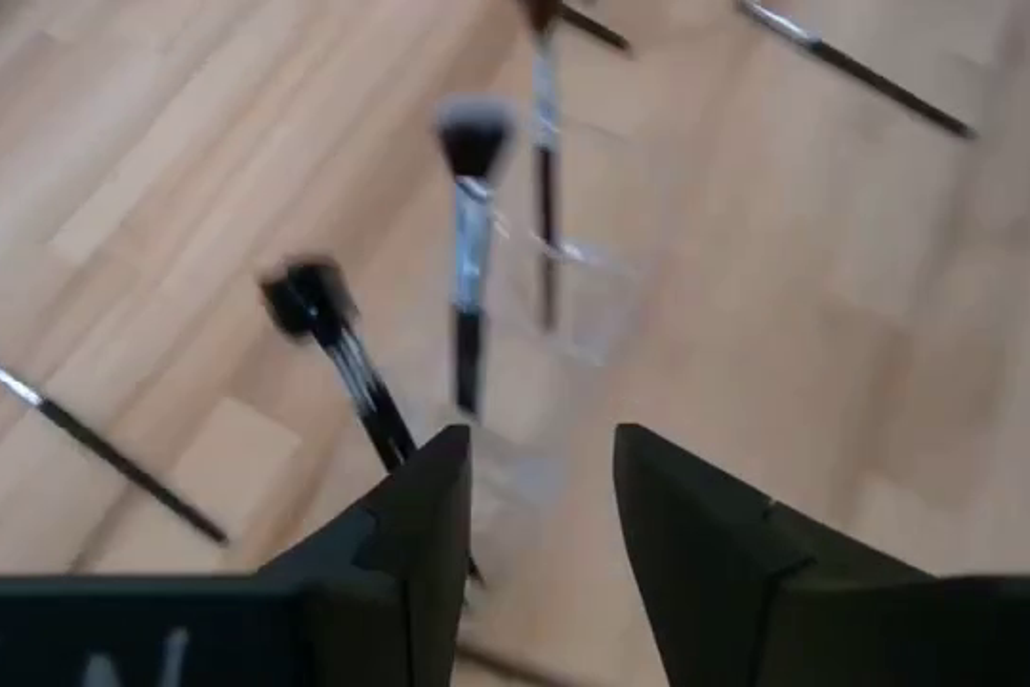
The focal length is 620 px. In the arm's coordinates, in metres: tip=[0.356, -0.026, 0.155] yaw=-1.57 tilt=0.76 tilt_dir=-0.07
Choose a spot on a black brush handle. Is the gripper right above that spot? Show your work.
Black brush handle: pixel (56, 413)
Spot straight below the gripper: (490, 548)
Gap right in the picture ≈ -0.189 m
Gap up in the picture ≈ 0.053 m
Picture right, in the arm's axes = (cos(yaw), sin(yaw)) = (cos(-1.57), sin(-1.57)) = (0.001, -1.000)
Picture up, in the arm's axes = (-sin(yaw), cos(yaw)) = (1.000, 0.001)
Move = gap right · picture right + gap up · picture up = -0.189 · (0.001, -1.000) + 0.053 · (1.000, 0.001) = (0.053, 0.189) m
Goal = tip + move = (0.356, -0.026) + (0.053, 0.189) = (0.409, 0.163) m
Distance to move = √(0.053² + 0.189²) = 0.196 m
Lined up (within 0.02 m)? 0.196 ≥ 0.02, so no
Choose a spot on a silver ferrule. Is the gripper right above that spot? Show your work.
Silver ferrule: pixel (475, 197)
Spot straight below the gripper: (490, 548)
Gap right in the picture ≈ -0.011 m
Gap up in the picture ≈ 0.105 m
Picture right, in the arm's axes = (cos(yaw), sin(yaw)) = (cos(-1.57), sin(-1.57)) = (0.001, -1.000)
Picture up, in the arm's axes = (-sin(yaw), cos(yaw)) = (1.000, 0.001)
Move = gap right · picture right + gap up · picture up = -0.011 · (0.001, -1.000) + 0.105 · (1.000, 0.001) = (0.105, 0.011) m
Goal = tip + move = (0.356, -0.026) + (0.105, 0.011) = (0.461, -0.015) m
Distance to move = √(0.105² + 0.011²) = 0.106 m
Lined up (within 0.02 m)? 0.106 ≥ 0.02, so no
